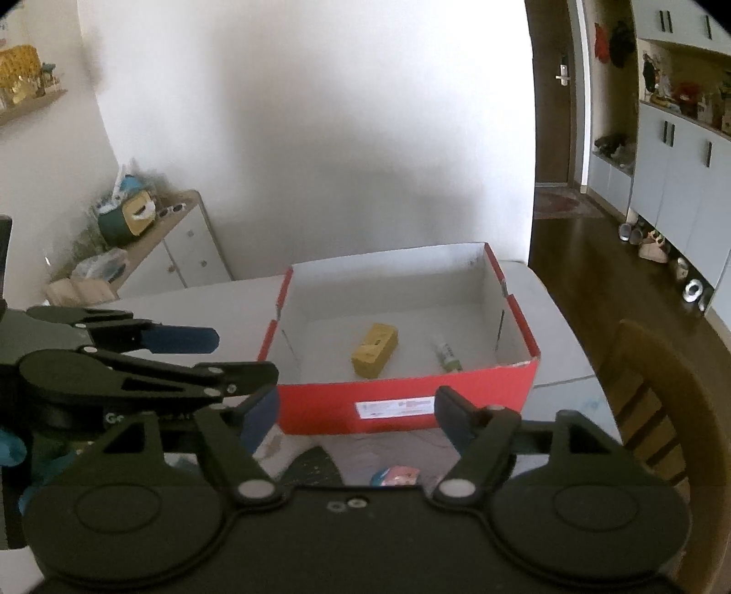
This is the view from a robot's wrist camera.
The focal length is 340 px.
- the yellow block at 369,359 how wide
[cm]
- 4.0 cm.
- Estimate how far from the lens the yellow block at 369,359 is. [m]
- 0.418 m.
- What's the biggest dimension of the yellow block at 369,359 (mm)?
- 78 mm.
